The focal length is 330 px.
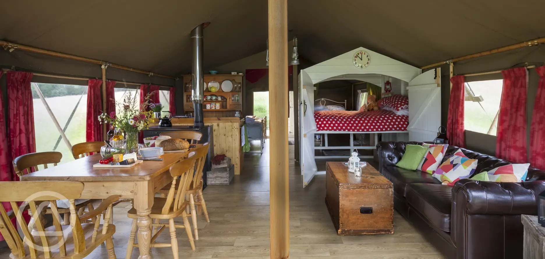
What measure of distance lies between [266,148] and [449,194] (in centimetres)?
633

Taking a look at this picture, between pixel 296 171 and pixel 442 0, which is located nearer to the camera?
pixel 442 0

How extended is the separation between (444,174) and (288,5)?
138 inches

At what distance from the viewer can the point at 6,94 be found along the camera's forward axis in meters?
2.92

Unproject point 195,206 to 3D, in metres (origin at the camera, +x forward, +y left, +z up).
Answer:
(3.80, 0.89, -0.89)

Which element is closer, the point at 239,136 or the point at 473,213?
the point at 473,213

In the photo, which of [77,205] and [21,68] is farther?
[21,68]

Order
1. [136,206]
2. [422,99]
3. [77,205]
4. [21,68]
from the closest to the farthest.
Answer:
[136,206] < [77,205] < [21,68] < [422,99]

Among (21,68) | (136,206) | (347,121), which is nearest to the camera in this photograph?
(136,206)

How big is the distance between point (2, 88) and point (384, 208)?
139 inches

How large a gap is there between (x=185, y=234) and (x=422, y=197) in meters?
2.15

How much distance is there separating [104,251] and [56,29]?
214cm

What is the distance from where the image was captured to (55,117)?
13.0 ft

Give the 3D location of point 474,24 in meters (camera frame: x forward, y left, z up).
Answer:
(3.17, -1.94, 1.01)

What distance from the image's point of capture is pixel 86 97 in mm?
4410

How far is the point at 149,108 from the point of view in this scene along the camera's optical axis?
19.0 feet

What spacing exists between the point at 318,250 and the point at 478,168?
172cm

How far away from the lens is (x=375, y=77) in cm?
729

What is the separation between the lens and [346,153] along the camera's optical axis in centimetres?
744

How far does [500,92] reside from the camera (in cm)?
352

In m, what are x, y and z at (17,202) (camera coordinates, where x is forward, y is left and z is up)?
(2.67, 2.06, -0.59)

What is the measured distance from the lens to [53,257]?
1.75 m

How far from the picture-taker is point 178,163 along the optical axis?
2297mm
